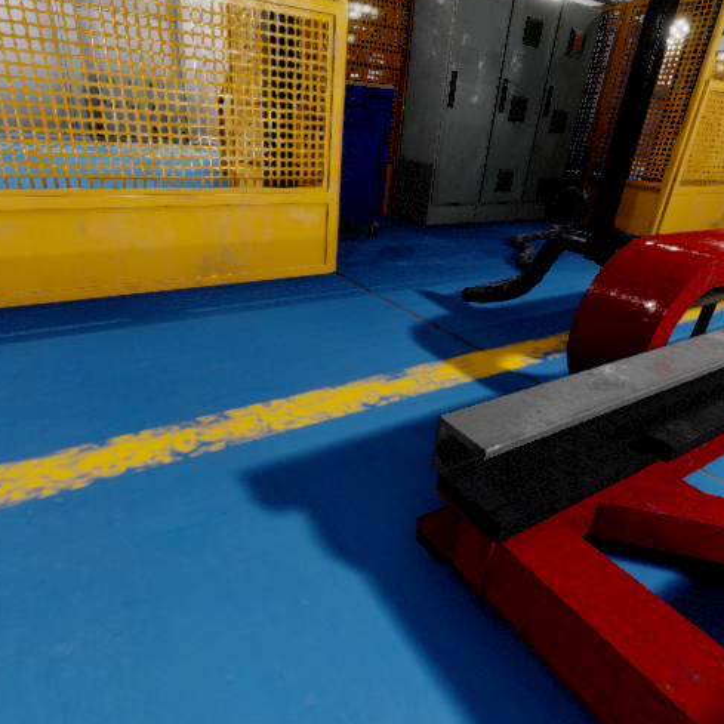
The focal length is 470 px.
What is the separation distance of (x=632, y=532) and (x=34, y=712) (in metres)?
1.22

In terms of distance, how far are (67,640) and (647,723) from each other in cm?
98

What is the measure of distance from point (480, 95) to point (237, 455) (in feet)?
15.6

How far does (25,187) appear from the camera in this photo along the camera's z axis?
578cm

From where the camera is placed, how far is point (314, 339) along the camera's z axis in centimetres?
220

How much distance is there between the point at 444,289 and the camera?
10.0ft

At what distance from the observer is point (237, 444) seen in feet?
4.73

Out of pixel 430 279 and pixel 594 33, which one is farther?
pixel 594 33

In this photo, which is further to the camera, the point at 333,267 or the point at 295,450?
the point at 333,267

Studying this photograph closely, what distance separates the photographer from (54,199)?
7.24 feet

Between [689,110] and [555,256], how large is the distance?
156 inches

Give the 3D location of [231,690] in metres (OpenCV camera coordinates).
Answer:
(-0.23, 0.57, 0.82)

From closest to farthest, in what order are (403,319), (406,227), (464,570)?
(464,570) < (403,319) < (406,227)

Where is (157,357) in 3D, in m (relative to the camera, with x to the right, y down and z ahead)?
(-0.84, -0.02, 1.92)

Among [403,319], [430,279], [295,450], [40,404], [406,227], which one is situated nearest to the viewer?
[295,450]

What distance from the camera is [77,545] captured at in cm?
106

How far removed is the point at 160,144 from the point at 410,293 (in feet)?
5.23

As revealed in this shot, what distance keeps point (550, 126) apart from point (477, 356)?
453cm

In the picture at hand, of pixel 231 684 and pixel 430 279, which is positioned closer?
pixel 231 684

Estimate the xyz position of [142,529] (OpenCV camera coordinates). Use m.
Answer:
(-0.53, 0.40, 1.12)

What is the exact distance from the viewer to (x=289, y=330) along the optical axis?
2.27 m

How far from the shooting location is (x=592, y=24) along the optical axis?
17.0 feet

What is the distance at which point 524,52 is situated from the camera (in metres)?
4.85
